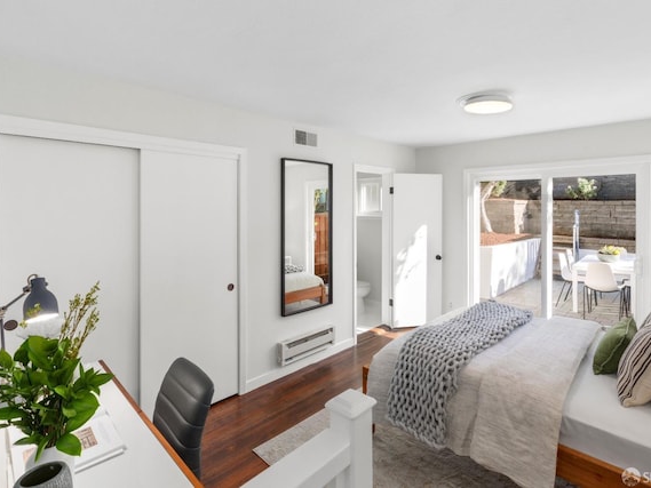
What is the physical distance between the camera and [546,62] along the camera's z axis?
2.22 m

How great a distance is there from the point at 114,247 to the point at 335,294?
2255mm

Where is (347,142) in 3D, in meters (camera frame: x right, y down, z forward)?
(0.24, -1.12, 4.17)

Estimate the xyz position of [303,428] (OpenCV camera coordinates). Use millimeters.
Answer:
(-155, 1329, 2738)

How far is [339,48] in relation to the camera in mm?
2036

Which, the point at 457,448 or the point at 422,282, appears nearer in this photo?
the point at 457,448

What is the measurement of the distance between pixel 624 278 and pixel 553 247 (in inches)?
28.2

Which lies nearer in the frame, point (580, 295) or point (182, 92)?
point (182, 92)

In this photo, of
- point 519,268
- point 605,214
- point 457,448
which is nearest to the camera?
point 457,448

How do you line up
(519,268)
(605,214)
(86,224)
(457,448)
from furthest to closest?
(519,268), (605,214), (86,224), (457,448)

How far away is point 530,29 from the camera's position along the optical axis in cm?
182

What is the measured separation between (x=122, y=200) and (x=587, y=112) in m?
3.83

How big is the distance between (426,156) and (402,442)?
3.70 meters

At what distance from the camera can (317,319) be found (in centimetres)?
396

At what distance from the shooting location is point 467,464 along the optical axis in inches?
92.6

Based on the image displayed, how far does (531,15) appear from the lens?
1694 mm

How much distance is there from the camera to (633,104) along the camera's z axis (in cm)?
301

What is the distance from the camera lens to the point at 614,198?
3766mm

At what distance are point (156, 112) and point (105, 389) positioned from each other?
1876 mm

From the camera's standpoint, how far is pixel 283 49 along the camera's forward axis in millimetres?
2058

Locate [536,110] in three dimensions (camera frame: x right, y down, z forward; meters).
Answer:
(1.81, -1.15, 3.21)

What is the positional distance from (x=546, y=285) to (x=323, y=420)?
119 inches

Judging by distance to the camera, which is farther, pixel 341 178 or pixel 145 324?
pixel 341 178
